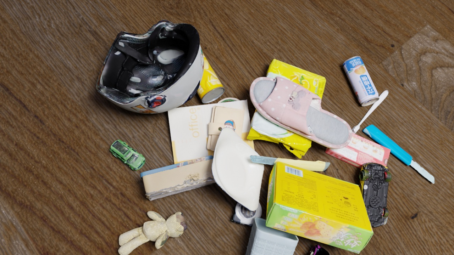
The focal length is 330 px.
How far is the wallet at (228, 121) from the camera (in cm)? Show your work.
Opposite edges: (213, 106), (213, 151)
True span ≈ 11.0 cm
Span in the image = 151 − 106 = 45 px
Distance from the camera = focal length × true span / span in the image = 330 × 11.0 / 45 = 80.7 cm
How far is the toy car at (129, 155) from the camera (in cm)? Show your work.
Opposite edges: (112, 143), (142, 166)
True span ≈ 9.2 cm
Span in the image = √((142 − 112)² + (166 − 143)²) = 38 px
Distance from the camera = focal length × true span / span in the image = 330 × 9.2 / 38 = 79.9 cm
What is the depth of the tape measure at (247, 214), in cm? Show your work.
Opposite edges: (233, 214), (261, 214)
True span ≈ 6.7 cm
Span in the image = 261 − 233 = 28 px
Distance from the camera = focal length × true span / span in the image = 330 × 6.7 / 28 = 79.0 cm
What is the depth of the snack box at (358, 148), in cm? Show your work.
Opposite edges: (325, 152), (390, 150)
True span ≈ 16.8 cm
Span in the image = √((390 − 325)² + (152 − 150)²) = 65 px
Distance from the camera = focal length × true span / span in the image = 330 × 16.8 / 65 = 85.3 cm
